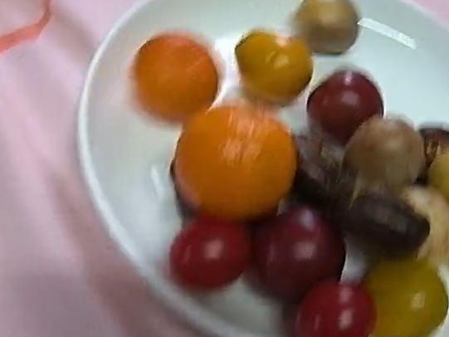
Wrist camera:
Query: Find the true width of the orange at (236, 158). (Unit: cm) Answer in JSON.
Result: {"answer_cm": 4.5}
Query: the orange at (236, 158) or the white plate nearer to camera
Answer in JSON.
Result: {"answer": "orange"}
